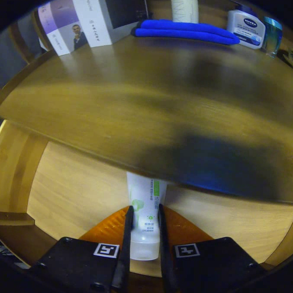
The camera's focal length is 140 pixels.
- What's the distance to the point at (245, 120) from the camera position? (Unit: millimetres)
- 70mm.
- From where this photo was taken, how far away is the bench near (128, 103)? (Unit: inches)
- Around 3.2in.
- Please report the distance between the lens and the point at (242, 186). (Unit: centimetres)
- About 5.4cm.
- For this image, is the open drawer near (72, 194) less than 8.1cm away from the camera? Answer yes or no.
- No.
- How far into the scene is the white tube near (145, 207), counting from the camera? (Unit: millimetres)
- Somewhere near 125mm.
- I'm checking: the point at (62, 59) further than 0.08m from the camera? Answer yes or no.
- Yes.
